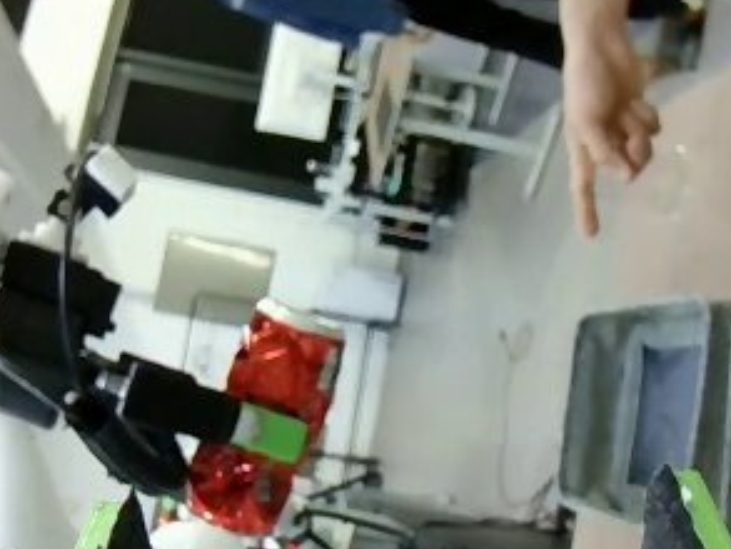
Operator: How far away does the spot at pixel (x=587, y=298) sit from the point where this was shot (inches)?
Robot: 129
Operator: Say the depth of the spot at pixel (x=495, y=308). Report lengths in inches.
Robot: 171
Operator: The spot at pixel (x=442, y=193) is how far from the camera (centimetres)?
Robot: 574
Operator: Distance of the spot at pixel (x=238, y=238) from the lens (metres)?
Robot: 6.24
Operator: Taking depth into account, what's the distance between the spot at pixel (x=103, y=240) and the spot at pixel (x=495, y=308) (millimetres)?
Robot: 2940
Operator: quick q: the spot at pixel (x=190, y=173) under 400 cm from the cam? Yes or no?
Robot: No
